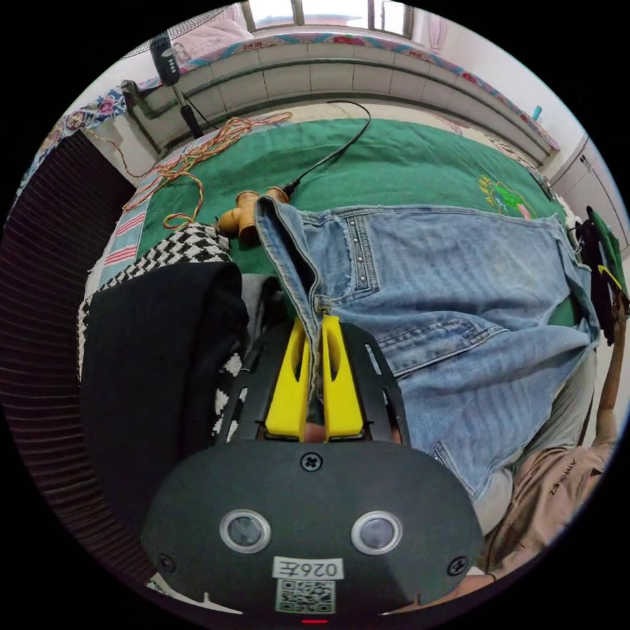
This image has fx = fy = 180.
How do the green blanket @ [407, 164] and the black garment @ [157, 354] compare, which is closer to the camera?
the black garment
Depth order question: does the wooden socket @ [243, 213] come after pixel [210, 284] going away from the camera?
yes
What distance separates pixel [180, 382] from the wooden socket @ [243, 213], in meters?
roughly 0.234 meters
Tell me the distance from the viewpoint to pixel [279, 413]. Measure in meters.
roughly 0.067 meters
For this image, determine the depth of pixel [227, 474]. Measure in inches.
roughly 1.6 inches
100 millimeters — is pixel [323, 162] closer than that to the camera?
no
